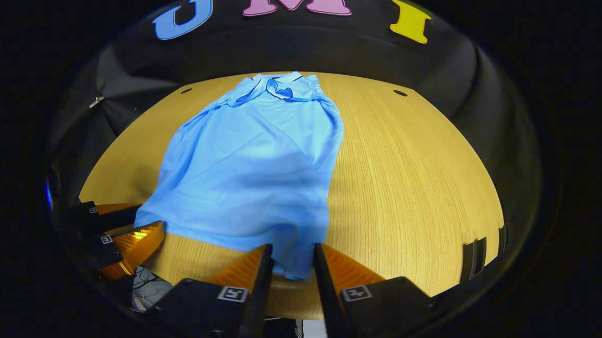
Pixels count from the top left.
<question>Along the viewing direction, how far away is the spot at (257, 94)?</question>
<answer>359 mm</answer>
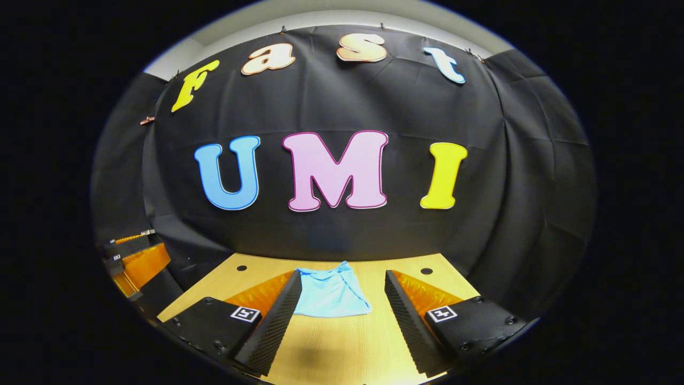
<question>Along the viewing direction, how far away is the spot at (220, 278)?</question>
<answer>541 mm</answer>
